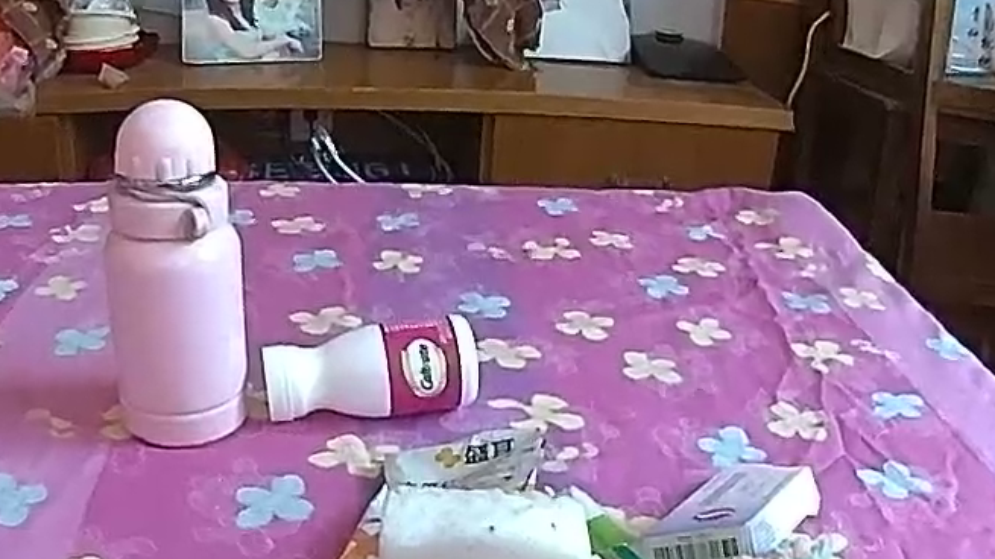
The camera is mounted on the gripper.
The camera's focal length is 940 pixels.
Switching this landscape shot to portrait by rotating it 90 degrees to the right, is the pink bottle seen at (x=175, y=281) above or below the small white bottle seen at (x=412, y=363)?
above
Sweeping your eyes left to right across the picture, which one do you see second, the pink bottle seen at (x=175, y=281) or the small white bottle seen at (x=412, y=363)?
the small white bottle
